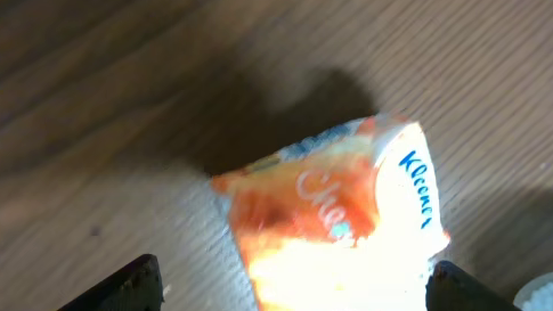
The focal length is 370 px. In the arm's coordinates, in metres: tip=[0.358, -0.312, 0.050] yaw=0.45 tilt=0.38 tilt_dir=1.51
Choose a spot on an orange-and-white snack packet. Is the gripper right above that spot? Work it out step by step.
Orange-and-white snack packet: at (334, 202)
Spot straight below the gripper: (282, 248)
Offset right in the picture ≈ 0.016 m
Offset up in the picture ≈ 0.015 m
Picture right, in the arm's axes = (cos(yaw), sin(yaw)) = (cos(0.45), sin(0.45)) = (0.900, 0.435)
Picture up, in the arm's axes = (-sin(yaw), cos(yaw)) = (-0.435, 0.900)
Move = offset right * picture right + offset up * picture up = 0.016 * (0.900, 0.435) + 0.015 * (-0.435, 0.900) = (0.008, 0.020) m
Target = tip + move = (0.358, -0.312) + (0.008, 0.020) = (0.366, -0.292) m
Distance to move = sqrt(0.008^2 + 0.020^2) = 0.022 m
Lined up (within 0.02 m)? 0.022 >= 0.02, so no
